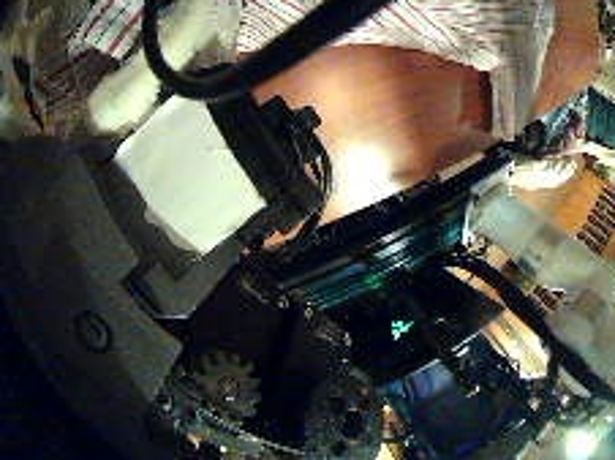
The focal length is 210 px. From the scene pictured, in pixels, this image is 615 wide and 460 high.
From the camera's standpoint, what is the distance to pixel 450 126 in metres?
0.13

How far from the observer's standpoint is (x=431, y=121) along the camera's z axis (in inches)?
4.88

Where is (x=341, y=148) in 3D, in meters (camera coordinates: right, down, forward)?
(0.022, -0.054, 0.130)

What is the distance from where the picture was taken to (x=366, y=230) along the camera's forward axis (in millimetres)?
312

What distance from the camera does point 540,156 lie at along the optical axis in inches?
14.88

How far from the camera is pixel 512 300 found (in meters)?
0.18

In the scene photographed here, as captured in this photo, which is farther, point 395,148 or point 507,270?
point 507,270

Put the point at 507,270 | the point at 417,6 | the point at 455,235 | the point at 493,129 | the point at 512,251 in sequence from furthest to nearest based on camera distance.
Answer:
the point at 507,270 > the point at 455,235 > the point at 512,251 > the point at 493,129 > the point at 417,6

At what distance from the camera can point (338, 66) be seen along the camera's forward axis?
0.302 feet

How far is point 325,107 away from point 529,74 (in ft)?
0.81

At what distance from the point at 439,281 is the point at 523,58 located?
462 mm

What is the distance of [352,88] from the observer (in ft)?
0.34

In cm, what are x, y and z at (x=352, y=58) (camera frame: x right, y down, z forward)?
(2.3, -9.7, 8.9)

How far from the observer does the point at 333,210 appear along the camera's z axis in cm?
16.7

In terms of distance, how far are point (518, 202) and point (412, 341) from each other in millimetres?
327

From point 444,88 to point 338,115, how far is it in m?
0.09

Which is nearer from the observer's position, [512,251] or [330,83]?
[330,83]

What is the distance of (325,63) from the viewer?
0.09m

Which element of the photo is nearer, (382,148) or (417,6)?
(417,6)

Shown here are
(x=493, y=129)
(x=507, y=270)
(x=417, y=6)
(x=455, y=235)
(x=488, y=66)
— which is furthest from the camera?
(x=507, y=270)

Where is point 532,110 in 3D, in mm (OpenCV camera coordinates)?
(278, -125, 126)

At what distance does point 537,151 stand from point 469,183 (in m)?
0.54

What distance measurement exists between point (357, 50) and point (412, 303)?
385mm
